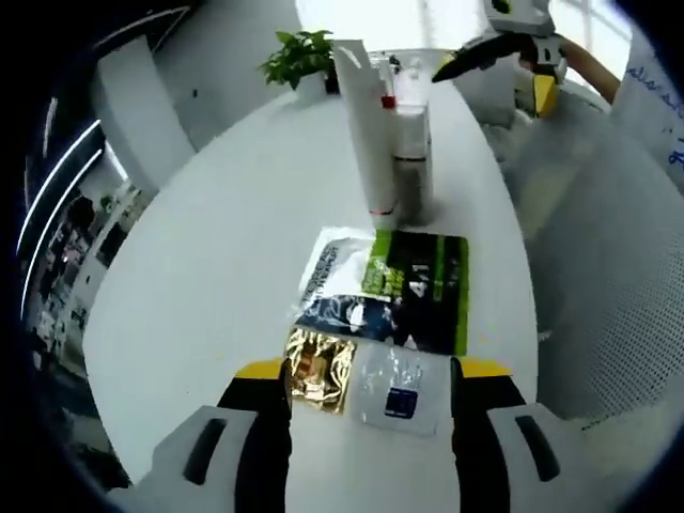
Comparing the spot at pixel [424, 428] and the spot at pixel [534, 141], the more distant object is the spot at pixel [534, 141].
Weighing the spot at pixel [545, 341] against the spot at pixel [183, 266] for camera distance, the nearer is the spot at pixel [545, 341].
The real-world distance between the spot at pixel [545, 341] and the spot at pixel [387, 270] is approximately 169 mm.
